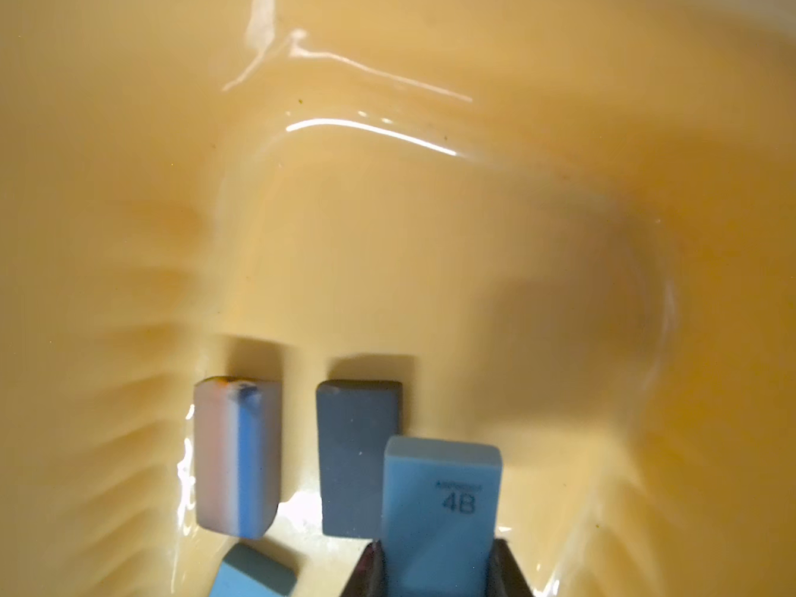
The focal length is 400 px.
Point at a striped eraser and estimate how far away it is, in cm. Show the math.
Pixel: (235, 406)
Endpoints: (236, 536), (237, 378)
Apparent span = sqrt((237 - 236)^2 + (536 - 378)^2) = 158 px
Physical span ≈ 4.5 cm
Distance = focal length * physical span / apparent span = 400 * 4.5 / 158 = 11.4 cm
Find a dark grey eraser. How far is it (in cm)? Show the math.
Pixel: (358, 406)
Endpoints: (356, 537), (359, 380)
Apparent span = sqrt((359 - 356)^2 + (537 - 380)^2) = 157 px
Physical span ≈ 4.6 cm
Distance = focal length * physical span / apparent span = 400 * 4.6 / 157 = 11.7 cm
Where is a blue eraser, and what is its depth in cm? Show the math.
Pixel: (441, 478)
Endpoints: (381, 539), (491, 547)
Apparent span = sqrt((491 - 381)^2 + (547 - 539)^2) = 110 px
Physical span ≈ 2.2 cm
Distance = focal length * physical span / apparent span = 400 * 2.2 / 110 = 8.0 cm
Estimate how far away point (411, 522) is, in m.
0.080
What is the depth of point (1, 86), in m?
0.060
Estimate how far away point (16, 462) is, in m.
0.084
